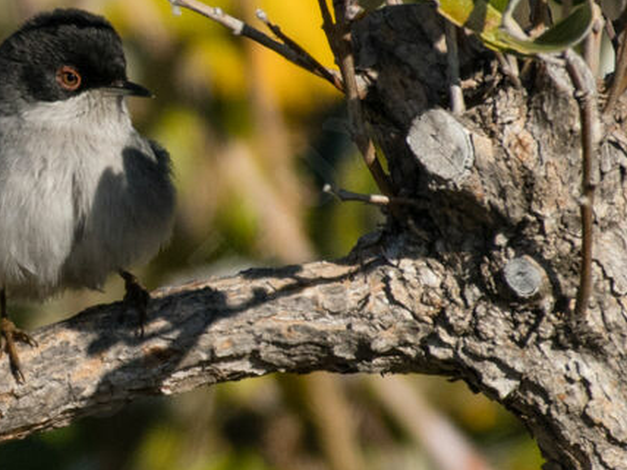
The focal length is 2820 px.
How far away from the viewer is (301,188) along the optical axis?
10.1 meters

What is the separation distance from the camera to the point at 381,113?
4.34 metres

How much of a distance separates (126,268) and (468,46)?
10.1 ft

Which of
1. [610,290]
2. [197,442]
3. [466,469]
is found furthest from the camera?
[197,442]

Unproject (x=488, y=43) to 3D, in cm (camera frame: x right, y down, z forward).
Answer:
(21, -23, 334)

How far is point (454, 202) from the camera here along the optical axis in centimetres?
414

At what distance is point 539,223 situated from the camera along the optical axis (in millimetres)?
4056

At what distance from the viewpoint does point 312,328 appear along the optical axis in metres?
4.45

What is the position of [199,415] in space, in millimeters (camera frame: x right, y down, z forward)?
(-420, 666, 10453)

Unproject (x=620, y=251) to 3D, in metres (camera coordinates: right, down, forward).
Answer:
(0.44, 0.02, 4.08)

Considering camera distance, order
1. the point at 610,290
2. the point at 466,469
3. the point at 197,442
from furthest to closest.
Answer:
the point at 197,442
the point at 466,469
the point at 610,290

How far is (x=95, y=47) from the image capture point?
300 inches

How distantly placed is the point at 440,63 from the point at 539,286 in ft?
1.26

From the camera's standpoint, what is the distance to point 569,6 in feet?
11.2

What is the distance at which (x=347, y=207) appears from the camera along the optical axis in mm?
10117

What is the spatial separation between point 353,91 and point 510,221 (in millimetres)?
313

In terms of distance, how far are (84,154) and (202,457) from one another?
334 centimetres

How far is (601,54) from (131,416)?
6.29m

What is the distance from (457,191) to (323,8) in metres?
0.35

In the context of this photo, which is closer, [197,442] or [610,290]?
[610,290]

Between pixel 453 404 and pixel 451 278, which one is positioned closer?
pixel 451 278

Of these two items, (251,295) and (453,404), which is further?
(453,404)

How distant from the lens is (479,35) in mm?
3361
